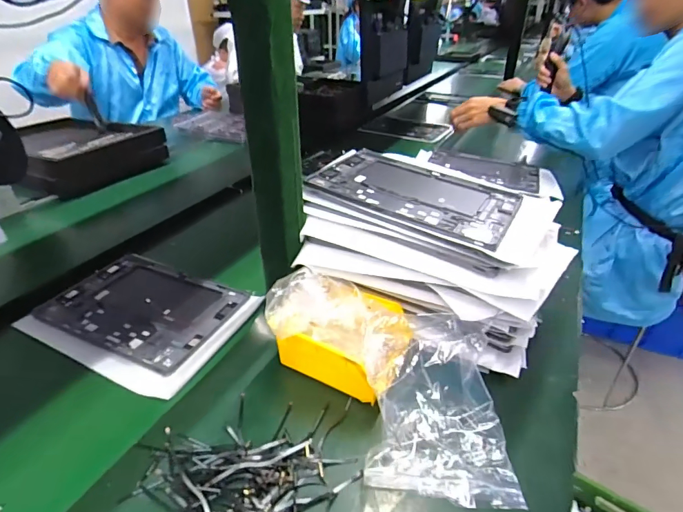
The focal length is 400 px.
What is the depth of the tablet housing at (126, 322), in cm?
58.4
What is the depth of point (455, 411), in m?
0.386
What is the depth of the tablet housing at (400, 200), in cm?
54.8
